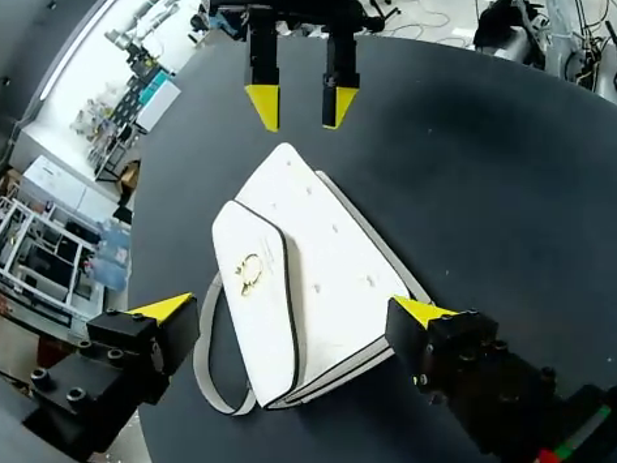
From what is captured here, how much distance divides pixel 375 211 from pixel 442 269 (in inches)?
3.26

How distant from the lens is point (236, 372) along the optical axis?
25.3 cm

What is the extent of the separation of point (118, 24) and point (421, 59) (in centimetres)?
162.6

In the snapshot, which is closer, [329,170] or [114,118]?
[329,170]

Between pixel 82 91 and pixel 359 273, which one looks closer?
pixel 359 273

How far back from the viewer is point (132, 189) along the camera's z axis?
15.048 feet

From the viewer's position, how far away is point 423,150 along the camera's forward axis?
0.233m

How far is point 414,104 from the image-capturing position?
0.851ft

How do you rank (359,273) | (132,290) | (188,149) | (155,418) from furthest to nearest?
(188,149) > (132,290) > (155,418) > (359,273)

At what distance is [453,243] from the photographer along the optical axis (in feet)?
0.610

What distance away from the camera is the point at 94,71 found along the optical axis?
137.96 inches

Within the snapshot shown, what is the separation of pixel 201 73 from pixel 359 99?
121.0cm

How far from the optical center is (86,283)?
3.044m

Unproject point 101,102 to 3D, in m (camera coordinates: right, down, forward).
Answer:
(-4.155, -2.505, 3.928)

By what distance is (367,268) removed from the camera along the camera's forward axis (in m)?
0.160

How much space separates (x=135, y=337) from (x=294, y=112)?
1.301 feet

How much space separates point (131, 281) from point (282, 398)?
538mm

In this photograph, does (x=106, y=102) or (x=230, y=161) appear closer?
(x=230, y=161)

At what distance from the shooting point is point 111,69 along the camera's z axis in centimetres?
365.1

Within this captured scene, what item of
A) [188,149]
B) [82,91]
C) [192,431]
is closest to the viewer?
[192,431]

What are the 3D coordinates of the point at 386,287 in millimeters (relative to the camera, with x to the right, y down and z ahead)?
(43, 31, 146)

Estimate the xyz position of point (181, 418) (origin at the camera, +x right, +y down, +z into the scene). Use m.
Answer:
(-0.153, 0.243, 0.265)

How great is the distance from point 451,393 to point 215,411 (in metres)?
0.276
